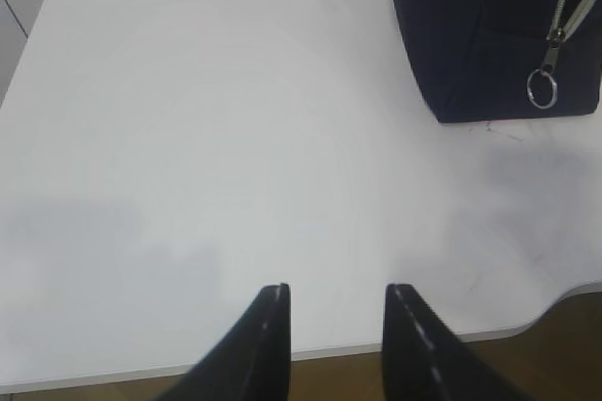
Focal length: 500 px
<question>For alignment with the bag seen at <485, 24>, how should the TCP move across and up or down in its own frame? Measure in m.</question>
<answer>0.108 metres to the right, then 0.056 metres up</answer>
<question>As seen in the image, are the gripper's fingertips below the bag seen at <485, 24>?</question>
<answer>yes</answer>
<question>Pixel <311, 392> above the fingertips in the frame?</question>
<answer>no</answer>
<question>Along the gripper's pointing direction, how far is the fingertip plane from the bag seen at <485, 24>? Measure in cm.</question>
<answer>28.2 centimetres</answer>
